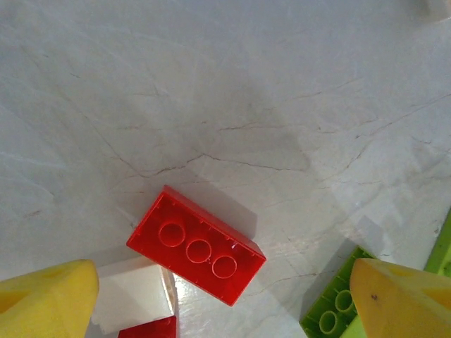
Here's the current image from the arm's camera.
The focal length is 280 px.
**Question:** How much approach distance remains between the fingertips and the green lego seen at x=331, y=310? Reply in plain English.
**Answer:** For the fingertips to be even with the green lego seen at x=331, y=310, the arm must advance 4.6 cm.

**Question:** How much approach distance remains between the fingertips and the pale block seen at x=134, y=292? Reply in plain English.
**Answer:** For the fingertips to be even with the pale block seen at x=134, y=292, the arm must advance 3.5 cm.

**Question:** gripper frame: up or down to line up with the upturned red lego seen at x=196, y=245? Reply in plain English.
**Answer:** In the end effector's frame, pointing straight at the upturned red lego seen at x=196, y=245 requires the gripper to move down.

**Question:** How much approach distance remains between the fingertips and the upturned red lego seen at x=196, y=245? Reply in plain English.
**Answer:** For the fingertips to be even with the upturned red lego seen at x=196, y=245, the arm must advance 4.2 cm.

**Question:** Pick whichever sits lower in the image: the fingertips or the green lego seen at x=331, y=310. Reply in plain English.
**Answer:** In the image, the green lego seen at x=331, y=310 appears lower than the fingertips.

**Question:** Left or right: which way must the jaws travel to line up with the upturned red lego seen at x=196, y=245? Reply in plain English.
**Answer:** Horizontally, the upturned red lego seen at x=196, y=245 is offset from the gripper to the left.

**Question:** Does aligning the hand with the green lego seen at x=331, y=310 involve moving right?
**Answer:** yes

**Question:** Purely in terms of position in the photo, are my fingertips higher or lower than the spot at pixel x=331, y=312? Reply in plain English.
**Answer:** The fingertips are higher in the photo.

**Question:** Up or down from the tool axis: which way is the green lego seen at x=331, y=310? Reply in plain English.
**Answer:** For pointing at the green lego seen at x=331, y=310, the required vertical shift in the gripper's own frame is down.

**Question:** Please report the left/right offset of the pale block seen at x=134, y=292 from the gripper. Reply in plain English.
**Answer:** Lining my fingers up with the pale block seen at x=134, y=292 takes a sideways move of 4.7 cm left.

